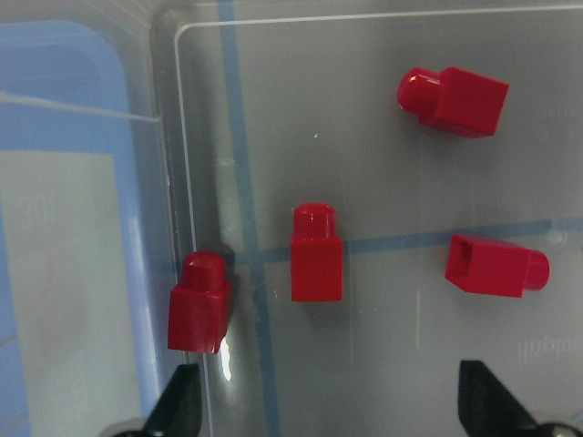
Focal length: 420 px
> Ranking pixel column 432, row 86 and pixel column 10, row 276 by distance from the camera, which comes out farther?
pixel column 432, row 86
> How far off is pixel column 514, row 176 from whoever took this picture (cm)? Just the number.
28.3
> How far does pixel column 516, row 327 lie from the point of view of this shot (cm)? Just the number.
29.8
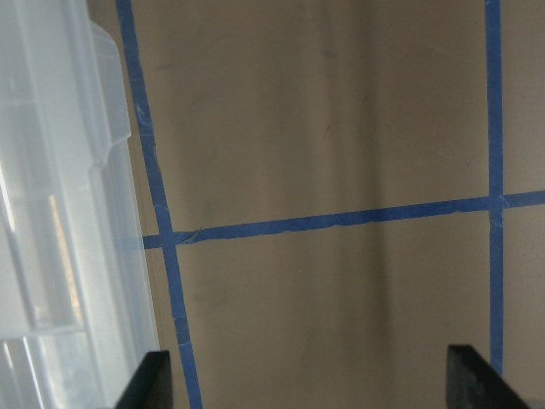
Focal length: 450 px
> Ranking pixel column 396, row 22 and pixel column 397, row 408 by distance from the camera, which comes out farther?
pixel column 397, row 408
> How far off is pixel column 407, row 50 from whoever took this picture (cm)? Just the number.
29.7
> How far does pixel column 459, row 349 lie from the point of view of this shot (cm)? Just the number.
14.0
